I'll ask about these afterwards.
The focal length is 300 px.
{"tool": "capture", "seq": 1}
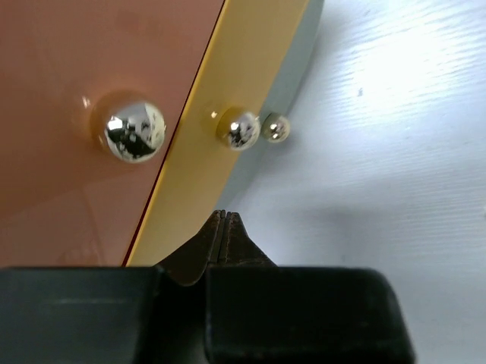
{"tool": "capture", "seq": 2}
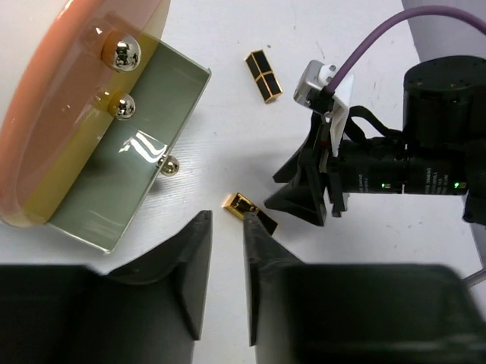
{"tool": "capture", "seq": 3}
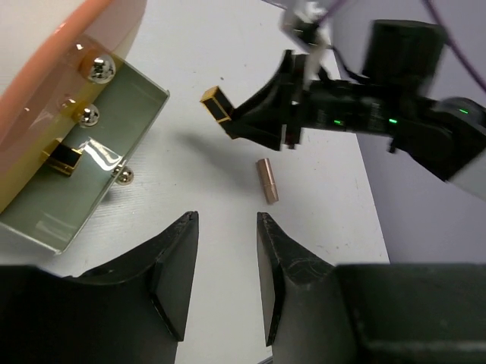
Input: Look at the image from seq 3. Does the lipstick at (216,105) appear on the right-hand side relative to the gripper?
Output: Nope.
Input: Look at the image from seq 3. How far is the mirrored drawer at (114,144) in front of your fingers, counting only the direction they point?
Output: 15.5 cm.
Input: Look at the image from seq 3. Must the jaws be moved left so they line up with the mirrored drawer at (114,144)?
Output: Yep.
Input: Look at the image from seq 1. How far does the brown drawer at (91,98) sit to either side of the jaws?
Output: Left by 4.1 cm.
